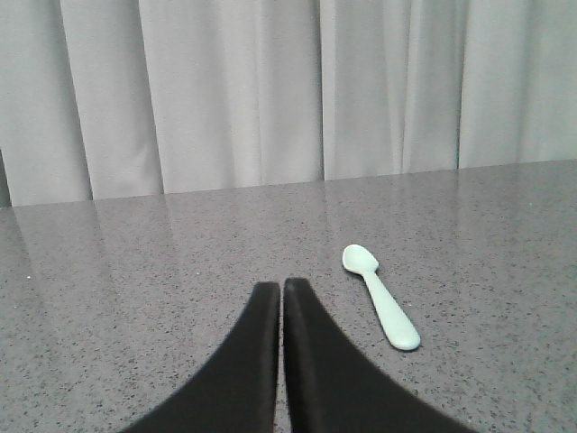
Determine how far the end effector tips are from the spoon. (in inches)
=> Around 12.5 inches, I'd say.
